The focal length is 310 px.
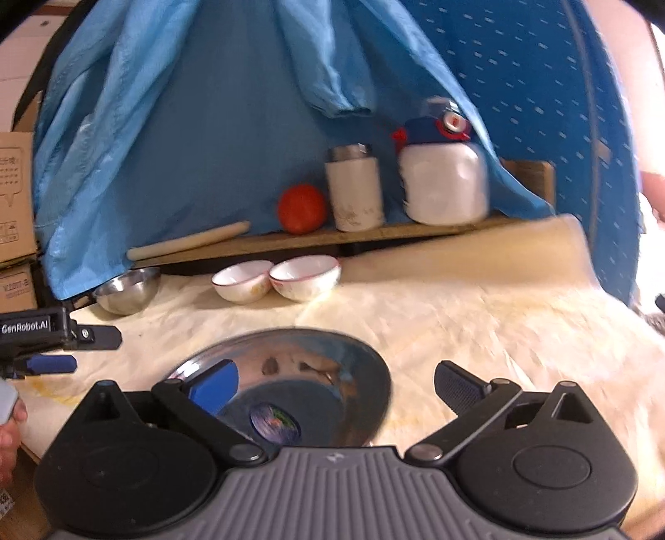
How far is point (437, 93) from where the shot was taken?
1.035 feet

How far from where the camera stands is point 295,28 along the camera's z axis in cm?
26.7

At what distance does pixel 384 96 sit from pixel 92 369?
499 millimetres

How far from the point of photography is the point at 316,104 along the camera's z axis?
31.5 centimetres

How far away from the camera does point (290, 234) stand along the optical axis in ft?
1.369

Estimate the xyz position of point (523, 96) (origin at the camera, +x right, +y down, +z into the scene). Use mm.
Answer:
(287, -295, 340)

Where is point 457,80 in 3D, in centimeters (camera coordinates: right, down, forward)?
(18.2, -31.3, 36.1)

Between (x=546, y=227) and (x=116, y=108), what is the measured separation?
572 mm

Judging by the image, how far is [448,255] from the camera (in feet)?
1.167

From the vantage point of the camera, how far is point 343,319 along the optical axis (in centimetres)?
30.1

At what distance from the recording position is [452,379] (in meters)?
0.107

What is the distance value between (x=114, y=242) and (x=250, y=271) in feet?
0.927

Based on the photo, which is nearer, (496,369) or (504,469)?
(504,469)

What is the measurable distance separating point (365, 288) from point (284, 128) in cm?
24.7

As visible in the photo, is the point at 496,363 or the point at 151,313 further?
the point at 151,313

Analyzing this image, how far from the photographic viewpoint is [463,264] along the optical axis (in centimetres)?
34.6

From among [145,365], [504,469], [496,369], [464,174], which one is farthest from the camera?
[464,174]
